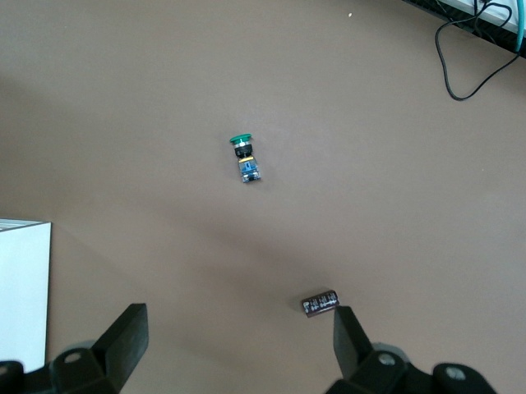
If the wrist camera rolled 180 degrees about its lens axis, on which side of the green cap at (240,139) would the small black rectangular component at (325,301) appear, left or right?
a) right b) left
b)
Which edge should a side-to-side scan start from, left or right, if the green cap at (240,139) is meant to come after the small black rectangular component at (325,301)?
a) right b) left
a)
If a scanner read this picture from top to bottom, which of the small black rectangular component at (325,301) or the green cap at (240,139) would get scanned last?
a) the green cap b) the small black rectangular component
b)
